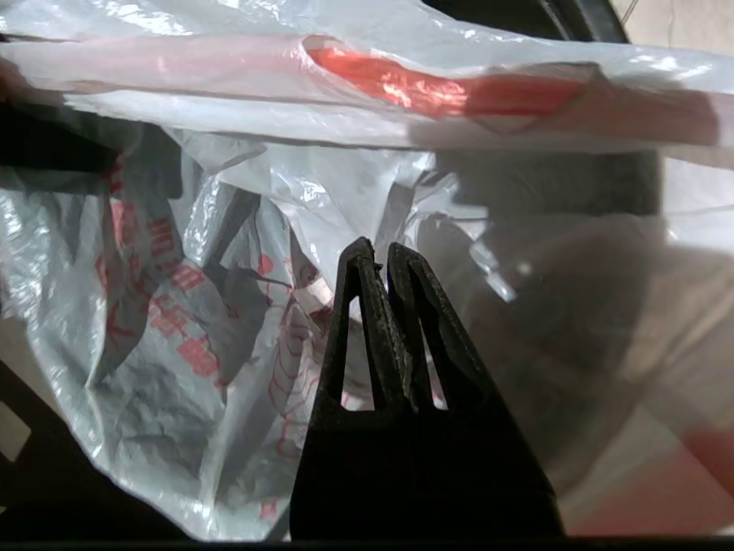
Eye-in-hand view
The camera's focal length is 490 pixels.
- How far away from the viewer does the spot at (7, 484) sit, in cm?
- 62.7 centimetres
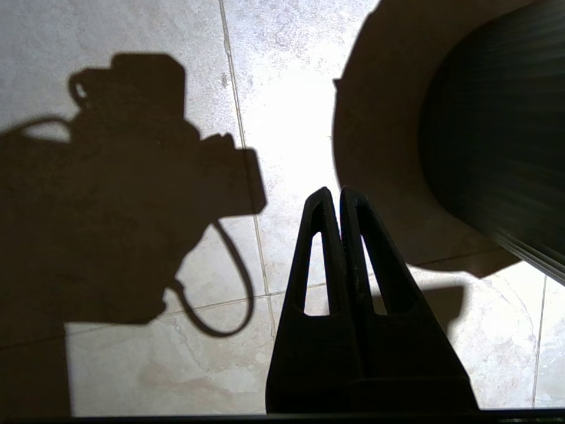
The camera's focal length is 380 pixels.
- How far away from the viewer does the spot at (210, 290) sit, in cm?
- 36.4 centimetres
